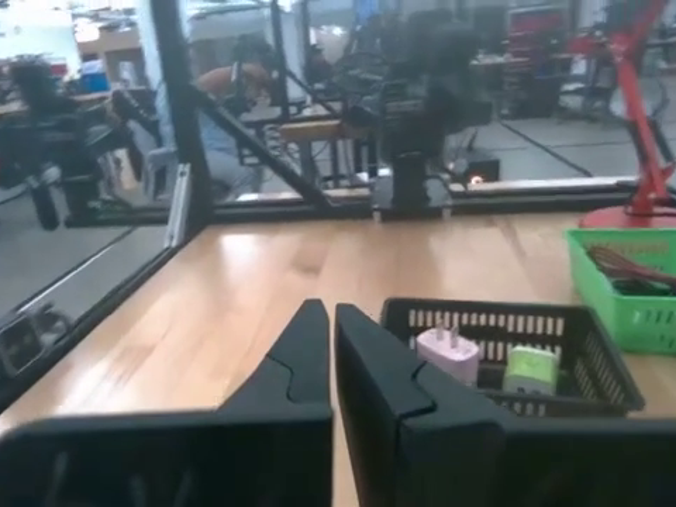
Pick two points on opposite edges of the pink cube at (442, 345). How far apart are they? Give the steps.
Actual size ~ 4.6 cm
Edges: (421, 333), (478, 367)
Apparent size = sqrt((478 - 421)**2 + (367 - 333)**2) = 66 px
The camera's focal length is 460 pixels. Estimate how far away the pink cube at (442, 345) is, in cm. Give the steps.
Distance = focal length * actual size / apparent size = 460 * 4.6 / 66 = 32.1 cm
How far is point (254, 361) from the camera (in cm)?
41.3
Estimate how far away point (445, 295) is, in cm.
49.2
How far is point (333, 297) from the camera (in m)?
0.510
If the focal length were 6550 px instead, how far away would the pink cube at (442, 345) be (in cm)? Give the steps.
Distance = focal length * actual size / apparent size = 6550 * 4.6 / 66 = 456.5 cm
